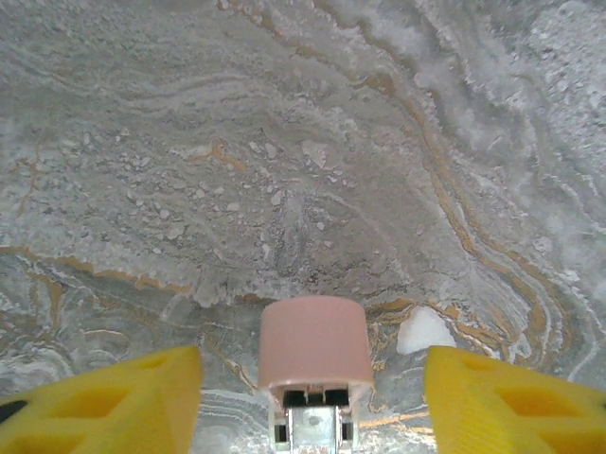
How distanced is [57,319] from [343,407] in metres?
0.105

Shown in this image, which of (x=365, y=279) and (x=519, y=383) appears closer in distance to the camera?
(x=519, y=383)

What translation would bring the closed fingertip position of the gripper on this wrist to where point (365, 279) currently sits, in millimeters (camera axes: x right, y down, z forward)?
(20, -16, 40)

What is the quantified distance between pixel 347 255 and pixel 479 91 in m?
0.076

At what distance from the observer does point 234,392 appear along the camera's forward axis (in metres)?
0.133

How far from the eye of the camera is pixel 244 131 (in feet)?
0.432

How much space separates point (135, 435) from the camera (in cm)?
6.2

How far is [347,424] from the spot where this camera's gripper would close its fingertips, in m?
0.035

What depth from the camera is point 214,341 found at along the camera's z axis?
0.437ft

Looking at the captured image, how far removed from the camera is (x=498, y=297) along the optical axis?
134 millimetres

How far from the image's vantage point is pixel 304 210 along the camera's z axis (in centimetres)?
13.3

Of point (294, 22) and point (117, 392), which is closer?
point (117, 392)

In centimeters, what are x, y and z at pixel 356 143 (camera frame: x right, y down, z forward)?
(1.7, -3.0, 13.2)

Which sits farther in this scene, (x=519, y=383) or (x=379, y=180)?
(x=379, y=180)

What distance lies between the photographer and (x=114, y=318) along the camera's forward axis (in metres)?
0.132

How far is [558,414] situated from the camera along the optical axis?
6.5 cm

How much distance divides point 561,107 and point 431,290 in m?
0.081

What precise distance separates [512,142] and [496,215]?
2.7 centimetres

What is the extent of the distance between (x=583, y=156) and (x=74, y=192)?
184 millimetres

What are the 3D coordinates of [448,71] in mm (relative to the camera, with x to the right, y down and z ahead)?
(50, -56, 132)

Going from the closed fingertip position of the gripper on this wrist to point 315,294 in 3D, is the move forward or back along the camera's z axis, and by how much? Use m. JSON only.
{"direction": "forward", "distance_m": 0.040}

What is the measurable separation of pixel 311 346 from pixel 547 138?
12.2 centimetres

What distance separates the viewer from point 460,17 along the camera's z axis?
13.2cm

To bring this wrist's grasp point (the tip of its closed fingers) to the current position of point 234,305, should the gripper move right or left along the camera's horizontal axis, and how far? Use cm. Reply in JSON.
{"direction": "left", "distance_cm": 2.8}

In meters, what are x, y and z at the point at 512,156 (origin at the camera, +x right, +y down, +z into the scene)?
(0.074, -0.026, 0.133)
